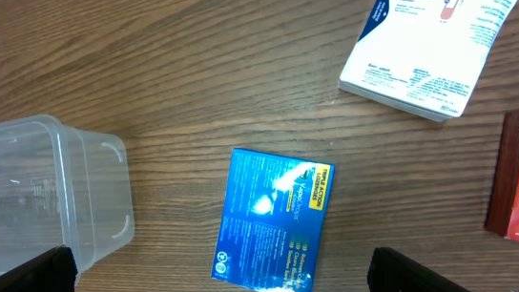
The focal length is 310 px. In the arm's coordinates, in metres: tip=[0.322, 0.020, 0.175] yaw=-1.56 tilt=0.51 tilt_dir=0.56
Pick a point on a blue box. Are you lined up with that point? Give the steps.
Blue box: pixel (279, 185)
Going straight down, the gripper lands at: (274, 196)
Gap right in the picture ≈ 0.004 m
Gap up in the picture ≈ 0.009 m
Picture right, in the arm's axes = (cos(yaw), sin(yaw)) = (cos(-1.56), sin(-1.56)) = (0.011, -1.000)
Picture up, in the arm's axes = (-sin(yaw), cos(yaw)) = (1.000, 0.011)
Move = gap right × picture right + gap up × picture up = 0.004 × (0.011, -1.000) + 0.009 × (1.000, 0.011) = (0.009, -0.004) m
New position = tip + move = (0.322, 0.020) + (0.009, -0.004) = (0.331, 0.016) m
Distance to move = √(0.009² + (-0.004)²) = 0.010 m
Lined up (within 0.02 m)? 0.010 < 0.02, so yes
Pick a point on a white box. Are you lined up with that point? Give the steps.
White box: pixel (416, 61)
Going straight down, the gripper lands at: (274, 196)
Gap right in the picture ≈ 0.095 m
Gap up in the picture ≈ 0.096 m
Picture right, in the arm's axes = (cos(yaw), sin(yaw)) = (cos(-1.56), sin(-1.56)) = (0.011, -1.000)
Picture up, in the arm's axes = (-sin(yaw), cos(yaw)) = (1.000, 0.011)
Move = gap right × picture right + gap up × picture up = 0.095 × (0.011, -1.000) + 0.096 × (1.000, 0.011) = (0.097, -0.094) m
New position = tip + move = (0.322, 0.020) + (0.097, -0.094) = (0.419, -0.074) m
Distance to move = √(0.097² + (-0.094)²) = 0.135 m
Lined up (within 0.02 m)? 0.135 ≥ 0.02, so no
